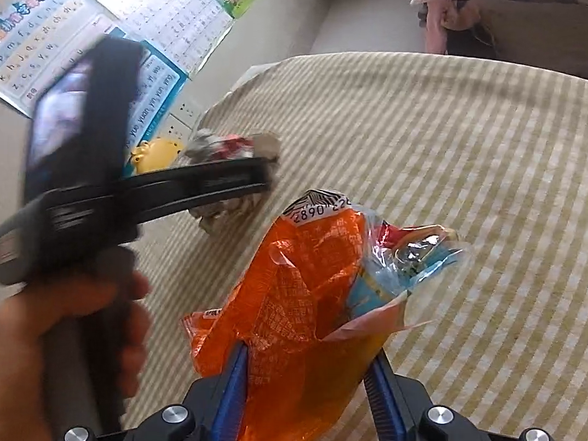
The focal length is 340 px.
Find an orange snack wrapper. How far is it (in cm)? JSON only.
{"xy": [313, 338], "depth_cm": 10.4}
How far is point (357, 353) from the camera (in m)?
0.104
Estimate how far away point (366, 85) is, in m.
0.254
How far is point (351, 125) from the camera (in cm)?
24.4
